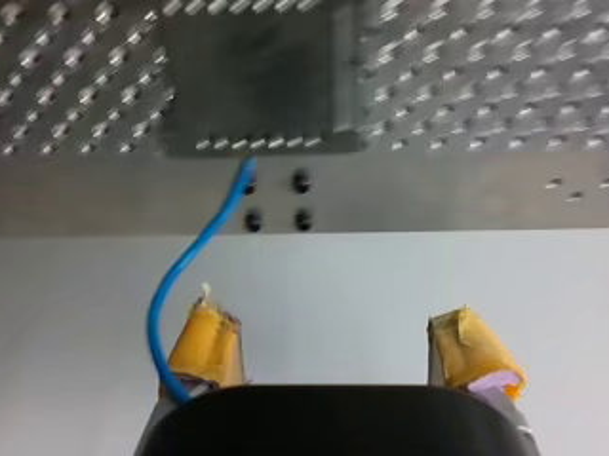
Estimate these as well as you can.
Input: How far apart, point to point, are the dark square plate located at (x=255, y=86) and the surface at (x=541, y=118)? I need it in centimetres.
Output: Close to 14 cm.
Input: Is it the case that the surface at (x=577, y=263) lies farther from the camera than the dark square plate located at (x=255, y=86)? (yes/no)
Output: Yes.
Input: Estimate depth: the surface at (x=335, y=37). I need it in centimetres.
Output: The camera is 25 cm from the surface at (x=335, y=37).
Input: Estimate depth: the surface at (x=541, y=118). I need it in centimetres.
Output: It's 28 cm away.
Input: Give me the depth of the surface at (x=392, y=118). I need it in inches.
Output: Depth: 11 in.
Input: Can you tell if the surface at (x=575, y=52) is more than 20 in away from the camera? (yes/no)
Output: No.
